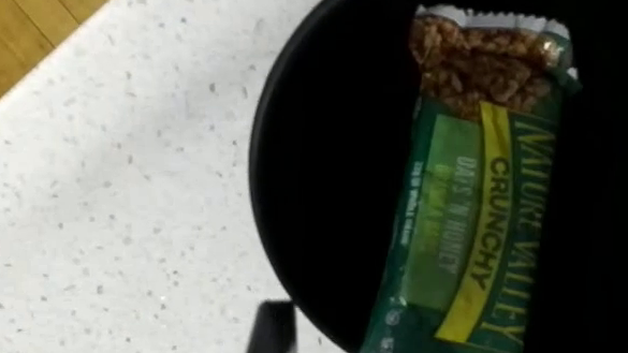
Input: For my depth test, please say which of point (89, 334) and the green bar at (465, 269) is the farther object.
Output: point (89, 334)
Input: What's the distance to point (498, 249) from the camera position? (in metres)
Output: approximately 0.184 m
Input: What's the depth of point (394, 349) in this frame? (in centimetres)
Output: approximately 18.1 cm
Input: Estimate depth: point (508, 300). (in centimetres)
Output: approximately 18.2 cm
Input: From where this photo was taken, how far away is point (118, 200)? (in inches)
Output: approximately 11.1 in
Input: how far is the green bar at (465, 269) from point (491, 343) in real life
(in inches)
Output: approximately 0.7 in
